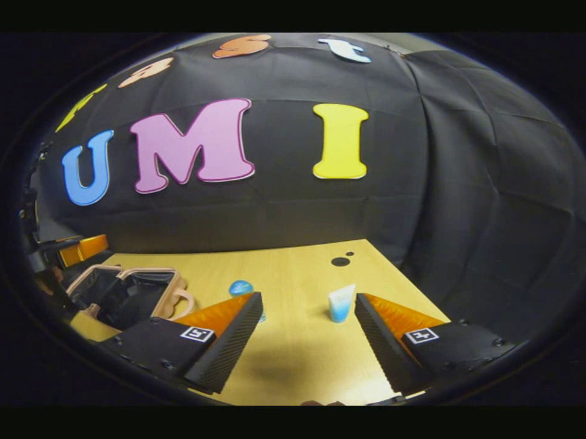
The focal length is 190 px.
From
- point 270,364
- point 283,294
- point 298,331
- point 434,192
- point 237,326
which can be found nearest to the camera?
point 237,326

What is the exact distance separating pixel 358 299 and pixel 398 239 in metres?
0.65

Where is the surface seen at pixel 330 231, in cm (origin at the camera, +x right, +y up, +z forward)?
(12.4, -4.4, 60.6)

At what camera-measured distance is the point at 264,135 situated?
16.46 inches

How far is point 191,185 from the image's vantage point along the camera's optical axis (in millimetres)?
448

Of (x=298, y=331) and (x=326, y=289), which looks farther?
(x=326, y=289)

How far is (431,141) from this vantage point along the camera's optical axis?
45.4 cm

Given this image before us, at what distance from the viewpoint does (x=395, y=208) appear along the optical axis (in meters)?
0.58

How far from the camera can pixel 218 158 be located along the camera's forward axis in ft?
1.40

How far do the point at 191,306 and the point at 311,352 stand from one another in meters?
0.26

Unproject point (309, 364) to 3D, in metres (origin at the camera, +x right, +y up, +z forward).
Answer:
(0.020, -0.256, 0.198)

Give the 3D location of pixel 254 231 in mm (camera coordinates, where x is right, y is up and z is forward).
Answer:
(-121, -43, 567)

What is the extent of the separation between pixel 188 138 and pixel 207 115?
3.27 inches

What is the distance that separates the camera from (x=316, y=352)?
22.1 centimetres

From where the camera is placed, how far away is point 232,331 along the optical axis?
7.8 cm

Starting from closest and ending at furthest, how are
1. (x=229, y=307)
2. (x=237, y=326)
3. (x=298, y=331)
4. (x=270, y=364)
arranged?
1. (x=237, y=326)
2. (x=229, y=307)
3. (x=270, y=364)
4. (x=298, y=331)

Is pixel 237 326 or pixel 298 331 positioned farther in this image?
pixel 298 331

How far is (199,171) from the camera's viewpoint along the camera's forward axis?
0.43 meters

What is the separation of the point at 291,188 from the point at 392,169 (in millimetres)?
336

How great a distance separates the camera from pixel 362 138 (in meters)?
0.45

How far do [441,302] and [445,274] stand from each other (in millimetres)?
144

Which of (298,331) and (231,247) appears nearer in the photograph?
(298,331)

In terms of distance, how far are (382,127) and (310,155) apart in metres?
0.25
